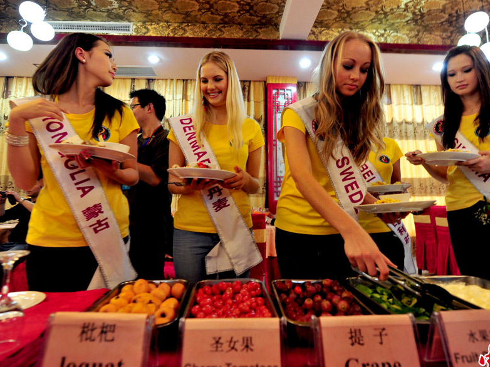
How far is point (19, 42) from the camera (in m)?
3.76
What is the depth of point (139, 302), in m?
0.87
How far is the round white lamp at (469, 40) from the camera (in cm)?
375.6
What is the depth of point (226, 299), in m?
0.89
